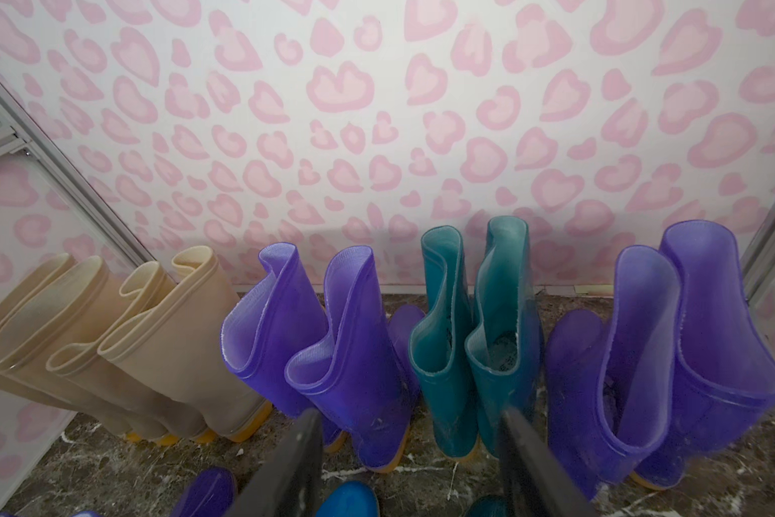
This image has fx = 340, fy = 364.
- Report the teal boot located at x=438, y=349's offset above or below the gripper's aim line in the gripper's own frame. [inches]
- down 5.2 in
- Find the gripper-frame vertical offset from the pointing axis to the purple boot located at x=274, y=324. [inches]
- down 5.7 in
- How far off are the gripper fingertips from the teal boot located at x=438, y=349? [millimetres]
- 212 mm
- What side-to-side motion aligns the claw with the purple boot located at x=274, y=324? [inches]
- left 5.4 in
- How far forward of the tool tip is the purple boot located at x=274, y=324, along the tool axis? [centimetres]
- 20.9 cm
